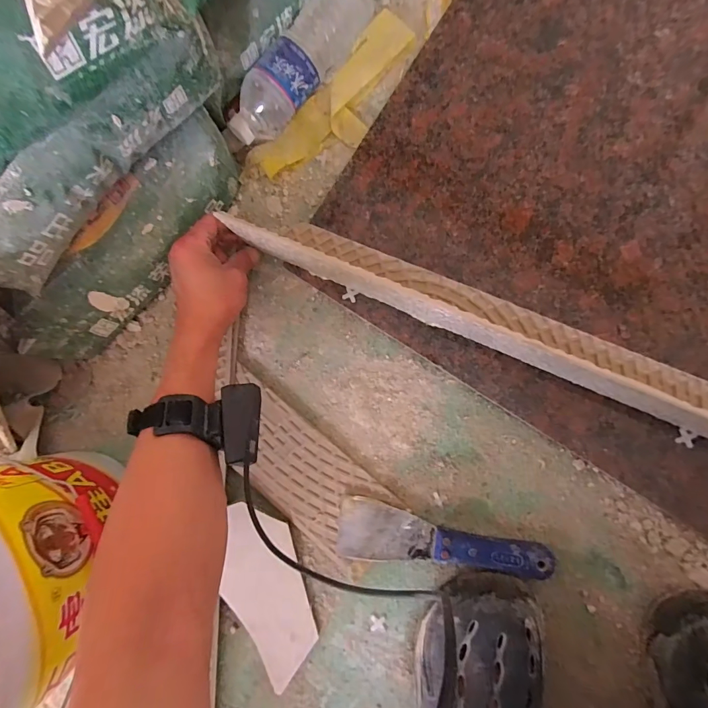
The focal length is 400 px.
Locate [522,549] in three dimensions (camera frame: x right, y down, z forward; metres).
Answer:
(0.170, 0.196, 0.419)

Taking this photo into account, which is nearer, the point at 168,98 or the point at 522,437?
the point at 168,98

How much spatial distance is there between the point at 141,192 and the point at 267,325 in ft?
0.641

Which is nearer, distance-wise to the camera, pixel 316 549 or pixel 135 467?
pixel 135 467

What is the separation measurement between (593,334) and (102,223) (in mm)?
535

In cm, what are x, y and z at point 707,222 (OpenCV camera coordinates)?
(36.2, -13.6, 41.8)

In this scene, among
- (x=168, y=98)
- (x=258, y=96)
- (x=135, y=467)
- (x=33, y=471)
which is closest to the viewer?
(x=135, y=467)

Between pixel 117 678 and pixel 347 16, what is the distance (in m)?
0.623

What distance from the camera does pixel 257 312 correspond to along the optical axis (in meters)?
0.481

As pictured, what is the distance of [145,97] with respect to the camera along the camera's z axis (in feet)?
1.081

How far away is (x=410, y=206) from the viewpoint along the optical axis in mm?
453

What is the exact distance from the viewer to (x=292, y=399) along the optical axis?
0.477 meters

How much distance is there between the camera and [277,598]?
44.6cm

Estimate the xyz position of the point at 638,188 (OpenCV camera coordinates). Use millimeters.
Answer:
(300, -176, 426)

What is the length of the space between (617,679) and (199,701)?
16.32 inches

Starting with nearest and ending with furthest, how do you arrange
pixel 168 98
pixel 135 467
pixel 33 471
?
pixel 135 467, pixel 168 98, pixel 33 471

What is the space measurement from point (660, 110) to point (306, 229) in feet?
1.316

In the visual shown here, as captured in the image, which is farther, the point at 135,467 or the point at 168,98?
the point at 168,98

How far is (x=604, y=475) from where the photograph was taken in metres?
0.427

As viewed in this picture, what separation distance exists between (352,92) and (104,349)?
443 millimetres

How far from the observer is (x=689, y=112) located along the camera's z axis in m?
0.425

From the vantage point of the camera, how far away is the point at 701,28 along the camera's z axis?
425mm

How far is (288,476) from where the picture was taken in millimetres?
463
